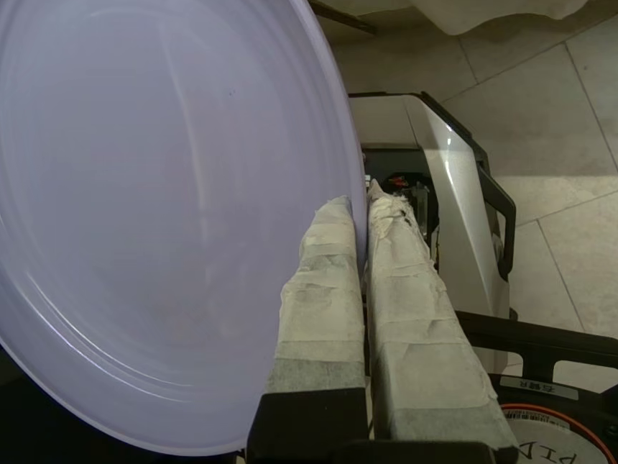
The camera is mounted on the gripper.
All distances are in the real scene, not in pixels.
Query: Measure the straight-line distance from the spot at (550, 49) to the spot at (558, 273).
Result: about 0.479 m
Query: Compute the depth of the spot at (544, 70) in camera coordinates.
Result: about 0.930 m
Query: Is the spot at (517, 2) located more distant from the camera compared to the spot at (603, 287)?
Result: no
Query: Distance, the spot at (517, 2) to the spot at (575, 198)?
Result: about 0.499 m
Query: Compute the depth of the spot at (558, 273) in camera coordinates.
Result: about 1.020 m
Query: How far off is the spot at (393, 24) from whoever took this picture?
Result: about 1.020 m
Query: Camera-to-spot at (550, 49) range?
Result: about 0.915 m
